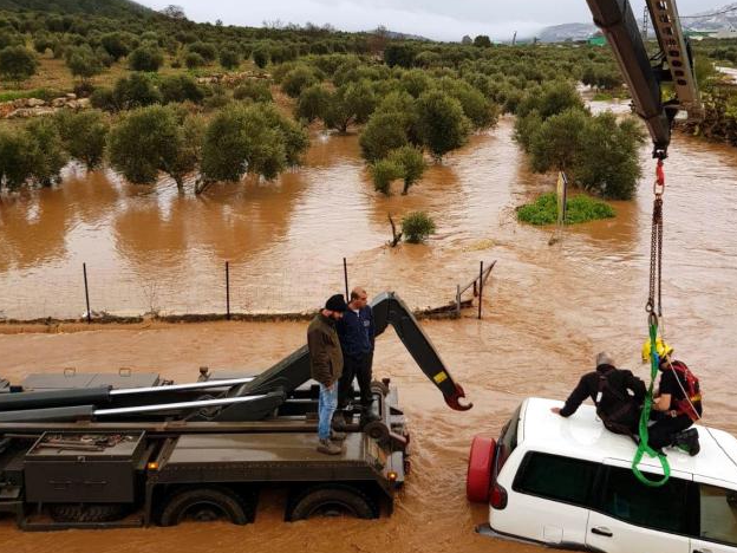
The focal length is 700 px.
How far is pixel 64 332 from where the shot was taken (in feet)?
46.1

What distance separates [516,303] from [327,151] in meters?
25.0

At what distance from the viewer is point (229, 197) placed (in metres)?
28.5

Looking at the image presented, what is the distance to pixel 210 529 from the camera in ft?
23.8

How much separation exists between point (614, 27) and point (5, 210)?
25620 mm

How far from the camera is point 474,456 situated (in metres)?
7.72

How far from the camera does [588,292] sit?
16.8m

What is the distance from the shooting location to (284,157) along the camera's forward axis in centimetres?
2976

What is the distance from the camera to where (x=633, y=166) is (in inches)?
1053

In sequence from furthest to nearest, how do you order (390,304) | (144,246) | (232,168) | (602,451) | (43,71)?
(43,71)
(232,168)
(144,246)
(390,304)
(602,451)

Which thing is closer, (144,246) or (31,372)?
(31,372)

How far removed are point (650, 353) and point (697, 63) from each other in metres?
51.9

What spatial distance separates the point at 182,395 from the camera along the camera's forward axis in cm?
841

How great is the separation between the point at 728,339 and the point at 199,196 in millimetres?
20710

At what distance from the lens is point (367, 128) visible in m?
33.3

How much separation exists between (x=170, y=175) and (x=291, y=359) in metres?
22.9

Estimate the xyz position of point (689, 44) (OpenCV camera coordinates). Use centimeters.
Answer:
(314, -227, 683)

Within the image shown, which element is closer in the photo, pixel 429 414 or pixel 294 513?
pixel 294 513

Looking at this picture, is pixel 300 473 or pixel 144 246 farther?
pixel 144 246

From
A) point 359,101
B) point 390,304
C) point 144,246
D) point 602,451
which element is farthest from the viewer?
point 359,101

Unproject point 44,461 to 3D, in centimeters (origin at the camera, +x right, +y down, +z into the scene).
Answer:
(-320, 182, 694)

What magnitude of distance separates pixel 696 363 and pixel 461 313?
459cm

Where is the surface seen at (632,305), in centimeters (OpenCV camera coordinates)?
(599, 66, 1587)
